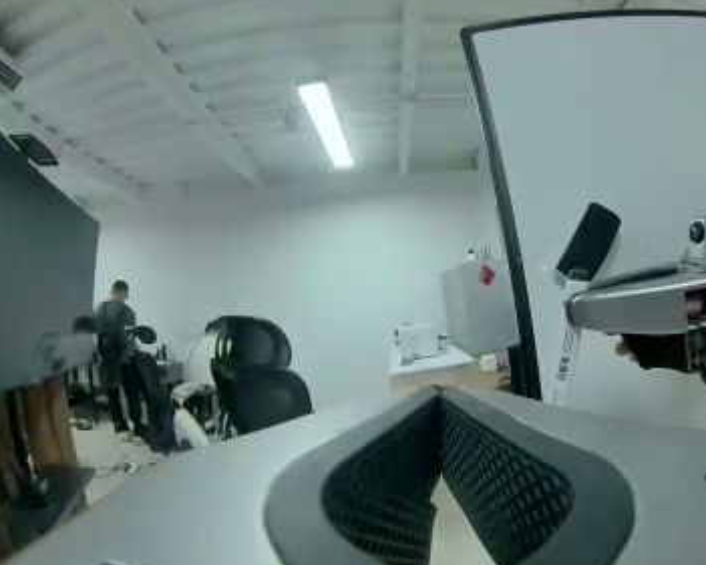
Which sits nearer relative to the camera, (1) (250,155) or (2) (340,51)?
(2) (340,51)

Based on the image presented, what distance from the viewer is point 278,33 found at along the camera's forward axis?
1.65 m

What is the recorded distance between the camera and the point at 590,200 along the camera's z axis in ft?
1.09

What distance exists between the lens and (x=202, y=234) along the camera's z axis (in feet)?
12.24

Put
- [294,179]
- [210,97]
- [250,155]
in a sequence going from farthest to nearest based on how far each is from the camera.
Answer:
[294,179] → [250,155] → [210,97]

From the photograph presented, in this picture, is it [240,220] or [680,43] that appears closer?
[680,43]

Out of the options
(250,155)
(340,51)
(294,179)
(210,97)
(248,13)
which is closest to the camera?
(248,13)

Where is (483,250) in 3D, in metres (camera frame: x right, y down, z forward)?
(1.408, -0.331, 3.084)

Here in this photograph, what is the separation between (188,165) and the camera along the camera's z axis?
347.8 centimetres

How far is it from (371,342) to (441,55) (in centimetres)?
279.2

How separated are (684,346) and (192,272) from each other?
416.0cm

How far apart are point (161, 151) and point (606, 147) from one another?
3936 millimetres

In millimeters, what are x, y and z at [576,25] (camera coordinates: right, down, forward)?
(381, -472, 330)

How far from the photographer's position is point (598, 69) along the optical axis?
31.8 centimetres

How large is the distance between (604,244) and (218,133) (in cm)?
313.9

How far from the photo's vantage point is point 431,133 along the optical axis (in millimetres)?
2893

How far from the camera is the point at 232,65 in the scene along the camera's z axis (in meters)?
1.93

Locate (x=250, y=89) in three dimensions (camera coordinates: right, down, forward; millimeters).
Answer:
(-915, -1512, 2226)

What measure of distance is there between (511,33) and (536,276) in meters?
0.46

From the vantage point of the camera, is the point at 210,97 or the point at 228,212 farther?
the point at 228,212

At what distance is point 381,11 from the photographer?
1443 mm

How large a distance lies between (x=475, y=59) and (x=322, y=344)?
10.429 ft

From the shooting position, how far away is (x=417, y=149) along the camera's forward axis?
324.3cm
